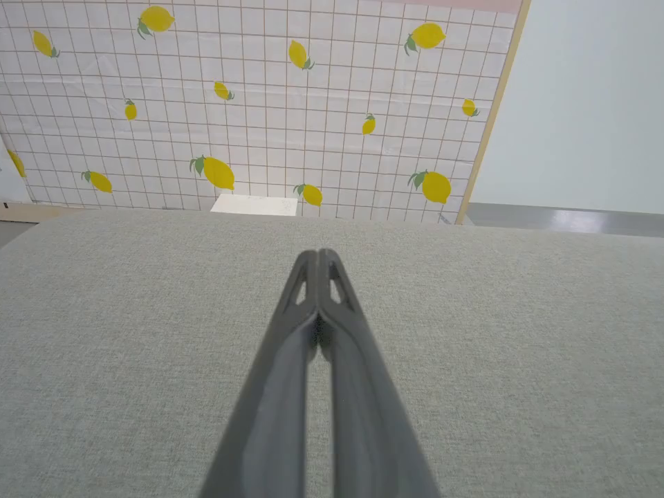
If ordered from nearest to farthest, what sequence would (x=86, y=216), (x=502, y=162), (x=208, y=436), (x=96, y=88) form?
(x=208, y=436) → (x=86, y=216) → (x=96, y=88) → (x=502, y=162)

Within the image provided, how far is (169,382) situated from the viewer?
0.213 metres

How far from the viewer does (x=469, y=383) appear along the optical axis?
235 millimetres

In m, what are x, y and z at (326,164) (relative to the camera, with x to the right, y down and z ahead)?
(-0.014, -0.227, 0.895)

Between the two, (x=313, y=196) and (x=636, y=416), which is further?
(x=313, y=196)

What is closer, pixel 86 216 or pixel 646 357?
pixel 646 357

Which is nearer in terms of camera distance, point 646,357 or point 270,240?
point 646,357

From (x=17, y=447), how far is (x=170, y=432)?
85mm

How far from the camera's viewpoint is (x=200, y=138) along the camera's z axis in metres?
0.842

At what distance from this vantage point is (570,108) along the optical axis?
102.5 centimetres

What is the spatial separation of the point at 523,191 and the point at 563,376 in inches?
42.74

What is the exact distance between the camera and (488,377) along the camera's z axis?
24.1 centimetres

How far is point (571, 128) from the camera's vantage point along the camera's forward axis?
1.058 metres

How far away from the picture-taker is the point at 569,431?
21.4 cm

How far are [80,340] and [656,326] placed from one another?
1.538 feet

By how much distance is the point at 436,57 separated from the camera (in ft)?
2.499

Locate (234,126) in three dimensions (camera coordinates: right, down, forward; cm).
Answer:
(-24.6, -31.0, 82.9)

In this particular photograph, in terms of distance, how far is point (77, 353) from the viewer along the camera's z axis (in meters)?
0.226

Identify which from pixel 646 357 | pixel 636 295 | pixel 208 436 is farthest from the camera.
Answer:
pixel 636 295

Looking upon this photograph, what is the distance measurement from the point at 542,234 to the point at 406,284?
242 mm

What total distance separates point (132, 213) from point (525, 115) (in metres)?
1.099

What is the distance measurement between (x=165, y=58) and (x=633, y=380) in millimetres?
936

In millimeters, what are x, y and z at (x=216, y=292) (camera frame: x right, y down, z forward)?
(-100, 37, 287)
